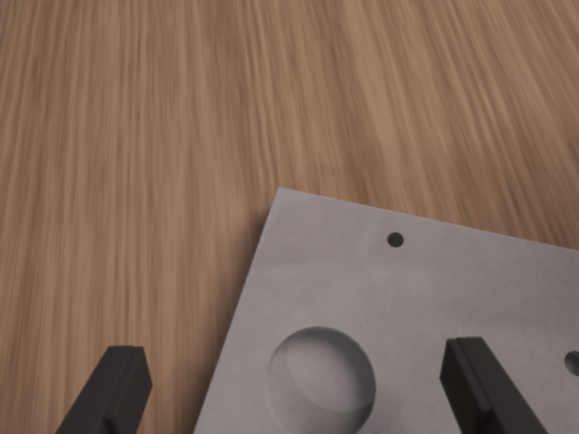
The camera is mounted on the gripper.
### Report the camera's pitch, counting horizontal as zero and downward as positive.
66 deg

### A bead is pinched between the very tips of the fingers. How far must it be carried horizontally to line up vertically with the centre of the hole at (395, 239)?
50 mm

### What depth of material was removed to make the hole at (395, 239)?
6 mm

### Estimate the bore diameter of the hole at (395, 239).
5 mm

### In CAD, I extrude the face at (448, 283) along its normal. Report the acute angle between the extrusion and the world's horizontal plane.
90 deg

